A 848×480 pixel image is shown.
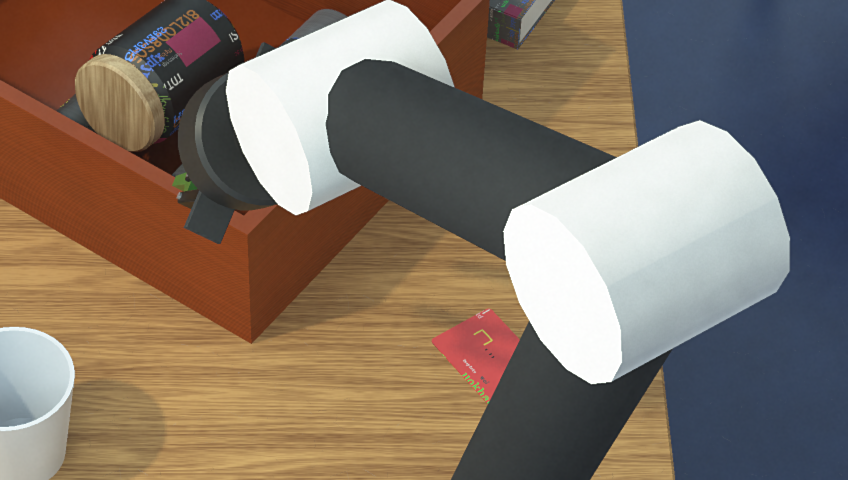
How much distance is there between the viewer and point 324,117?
3.957 feet

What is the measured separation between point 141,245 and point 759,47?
1297mm

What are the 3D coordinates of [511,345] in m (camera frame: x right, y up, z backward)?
(0.063, -0.076, -1.679)

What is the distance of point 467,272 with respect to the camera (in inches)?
67.87

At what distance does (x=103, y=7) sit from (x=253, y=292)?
1.215ft

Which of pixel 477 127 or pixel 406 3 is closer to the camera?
pixel 477 127

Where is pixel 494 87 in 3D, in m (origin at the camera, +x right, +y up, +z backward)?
(0.056, 0.121, -1.851)

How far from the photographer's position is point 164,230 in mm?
1644

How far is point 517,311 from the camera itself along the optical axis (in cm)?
170.1

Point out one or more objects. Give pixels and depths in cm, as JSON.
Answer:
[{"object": "jar", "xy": [155, 71], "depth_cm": 167.5}]

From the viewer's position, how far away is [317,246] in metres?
1.693

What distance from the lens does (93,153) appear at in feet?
5.361

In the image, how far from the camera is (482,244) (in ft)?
3.627

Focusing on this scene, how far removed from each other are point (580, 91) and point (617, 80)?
33 mm

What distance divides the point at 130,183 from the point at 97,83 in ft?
0.326

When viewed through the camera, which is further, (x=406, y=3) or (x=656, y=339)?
(x=406, y=3)

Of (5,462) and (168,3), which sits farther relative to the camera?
(168,3)

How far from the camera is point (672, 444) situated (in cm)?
240.7
